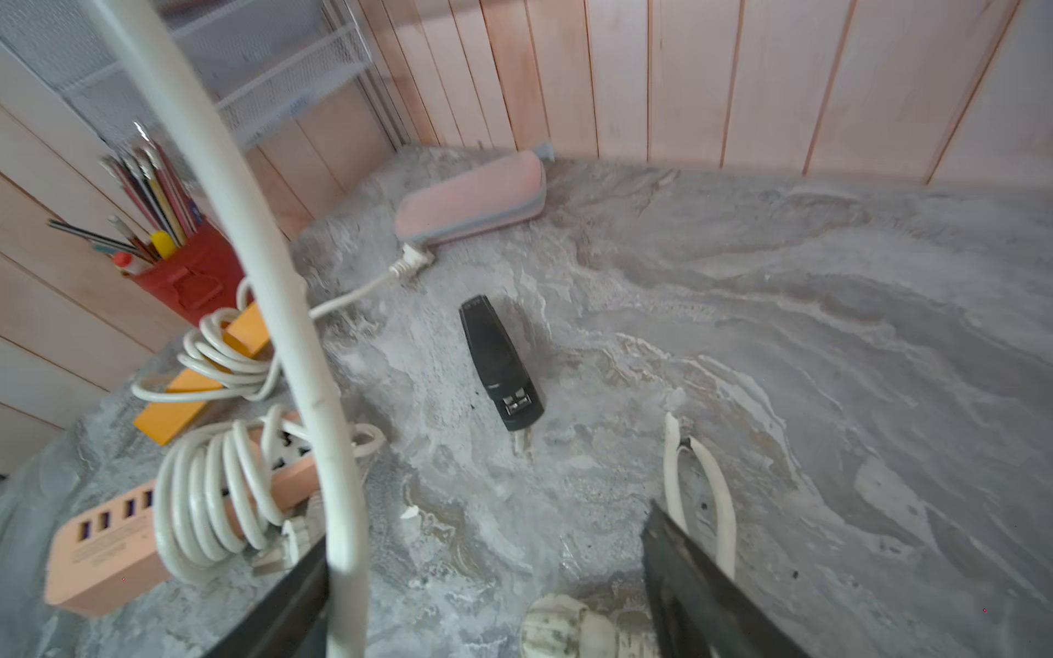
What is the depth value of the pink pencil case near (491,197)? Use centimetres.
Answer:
38.1
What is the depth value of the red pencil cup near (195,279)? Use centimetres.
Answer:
38.4
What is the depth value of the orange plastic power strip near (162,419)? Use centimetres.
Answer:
32.2
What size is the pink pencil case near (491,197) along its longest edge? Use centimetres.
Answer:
17.0
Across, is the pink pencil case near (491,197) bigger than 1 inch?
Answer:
yes
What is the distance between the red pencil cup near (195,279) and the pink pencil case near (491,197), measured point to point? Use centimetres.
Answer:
31.9
